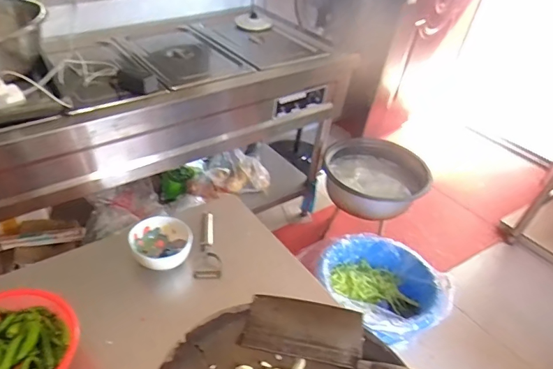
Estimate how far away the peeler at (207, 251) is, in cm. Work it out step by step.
Edges: (207, 212), (207, 279)
True size ~ 13.4 cm
Size in pixels = 279 - 212 = 67 px
Focal length ~ 410 px
Distance = focal length * true size / size in pixels = 410 * 13.4 / 67 = 82.0 cm
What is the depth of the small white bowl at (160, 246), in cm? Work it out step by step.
Edges: (127, 239), (193, 239)
True size ~ 12.5 cm
Size in pixels = 193 - 127 = 66 px
Distance = focal length * true size / size in pixels = 410 * 12.5 / 66 = 77.7 cm
